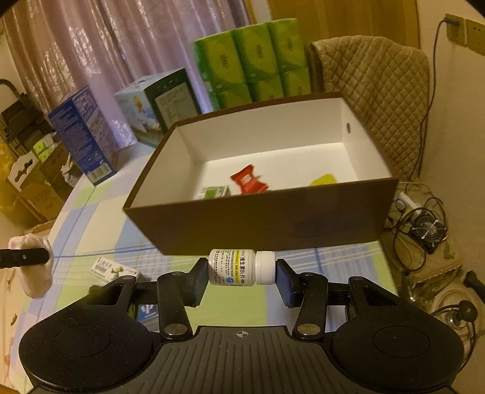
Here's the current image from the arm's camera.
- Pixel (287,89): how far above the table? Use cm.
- 8.5 centimeters
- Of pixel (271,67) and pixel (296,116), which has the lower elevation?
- pixel (296,116)
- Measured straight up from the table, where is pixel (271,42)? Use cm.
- 21.2 centimeters
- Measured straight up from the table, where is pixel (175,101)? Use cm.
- 13.2 centimeters
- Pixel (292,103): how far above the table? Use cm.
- 10.7 centimeters
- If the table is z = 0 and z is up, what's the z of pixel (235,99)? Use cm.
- 10.2 centimeters
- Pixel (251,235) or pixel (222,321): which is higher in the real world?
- pixel (251,235)
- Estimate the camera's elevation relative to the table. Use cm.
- 27.7 centimeters
